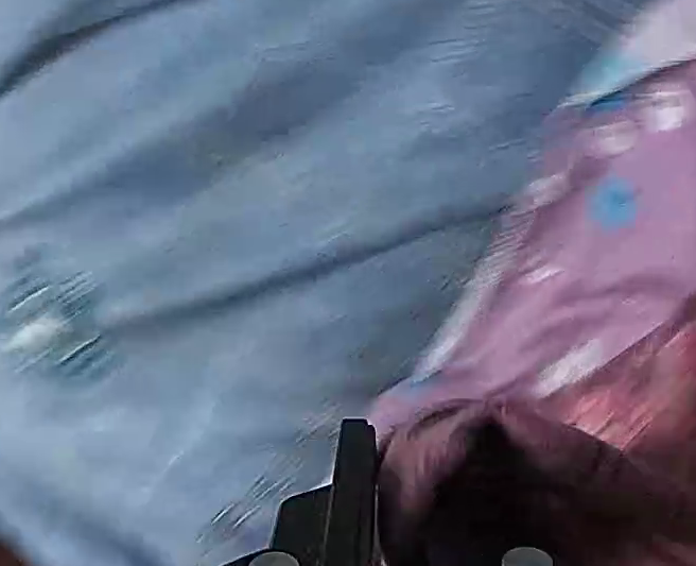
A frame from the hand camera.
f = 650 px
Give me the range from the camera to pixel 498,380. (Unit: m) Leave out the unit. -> 0.342
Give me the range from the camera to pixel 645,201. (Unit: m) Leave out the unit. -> 0.255
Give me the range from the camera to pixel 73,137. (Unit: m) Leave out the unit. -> 0.363
